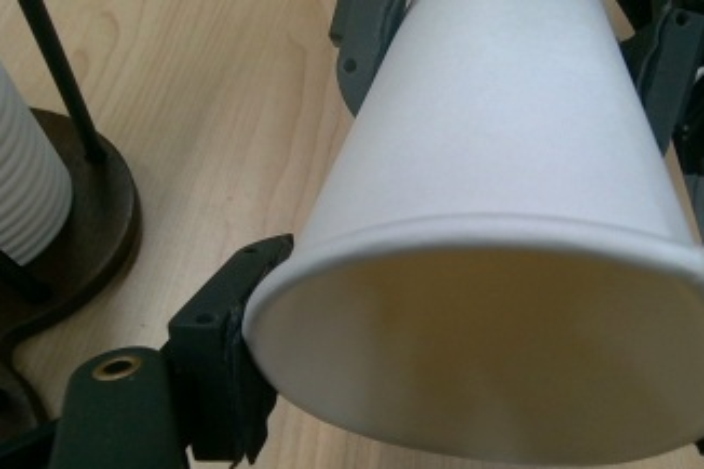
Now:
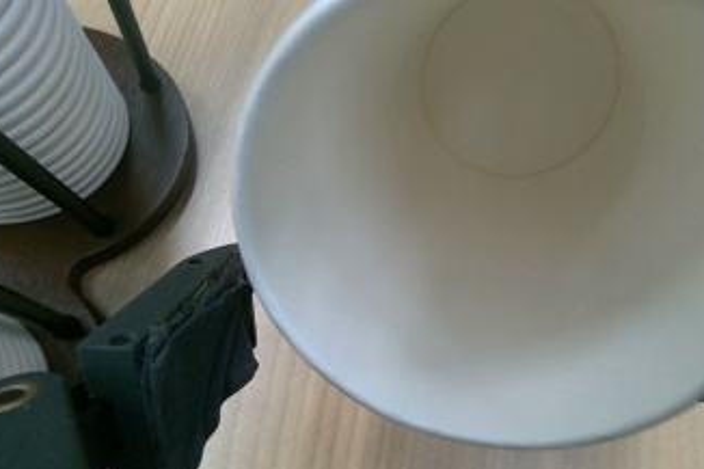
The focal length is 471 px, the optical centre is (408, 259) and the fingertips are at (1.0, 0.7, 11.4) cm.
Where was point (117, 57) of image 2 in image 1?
[63, 133]
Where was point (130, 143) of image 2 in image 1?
[73, 210]
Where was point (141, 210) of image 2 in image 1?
[82, 276]
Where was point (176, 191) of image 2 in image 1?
[119, 257]
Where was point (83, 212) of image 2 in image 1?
[19, 280]
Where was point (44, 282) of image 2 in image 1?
out of view
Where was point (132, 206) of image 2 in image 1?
[73, 272]
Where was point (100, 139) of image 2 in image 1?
[40, 205]
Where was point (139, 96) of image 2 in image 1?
[83, 167]
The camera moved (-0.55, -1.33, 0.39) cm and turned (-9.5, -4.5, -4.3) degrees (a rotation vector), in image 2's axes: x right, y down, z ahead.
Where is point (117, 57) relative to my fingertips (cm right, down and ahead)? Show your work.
Same point in image 1: (63, 133)
Lens distortion: small
Without the rotation = (63, 133) rotated by (9.5, 4.5, 4.3) degrees = (111, 29)
Shift in y = 29 − 57 = -28 px
Pixels from centre = 29 − 259 = -230 px
Depth = (focal length × move down − pixels from centre × move ahead) / shift = (471 × (-1.33) − (-230) × 0.39) / (-28) = (-626.43 − (-89.7)) / (-28) = -536.73 / (-28) = 19.2 cm
Right of the camera = (x − centre x) × depth / focal length = (117 − 408) × 19.2 / 471 = -11.9 cm
Down from the camera = (y − centre y) × depth / focal length = (57 − 259) × 19.2 / 471 = -8.2 cm
From the fingertips = (right, down, depth) − fingertips = (-11.9, -8.2, 19.2) − (1.0, 0.7, 11.4) = (-12.9, -8.9, 7.8) cm
Between the fingers? no
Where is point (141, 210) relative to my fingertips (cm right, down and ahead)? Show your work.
Same point in image 1: (82, 276)
Lens distortion: small
Without the rotation = (82, 276) rotated by (9.5, 4.5, 4.3) degrees = (133, 176)
Shift in y = 176 − 210 = -34 px
Pixels from centre = 176 − 259 = -83 px
Depth = (focal length × move down − pixels from centre × move ahead) / shift = (471 × (-1.33) − (-83) × 0.39) / (-34) = (-626.43 − (-32.37)) / (-34) = -594.06 / (-34) = 17.5 cm
Right of the camera = (x − centre x) × depth / focal length = (141 − 408) × 17.5 / 471 = -9.9 cm
Down from the camera = (y − centre y) × depth / focal length = (210 − 259) × 17.5 / 471 = -1.8 cm
From the fingertips = (right, down, depth) − fingertips = (-9.9, -1.8, 17.5) − (1.0, 0.7, 11.4) = (-10.9, -2.5, 6.1) cm
Between the fingers? no
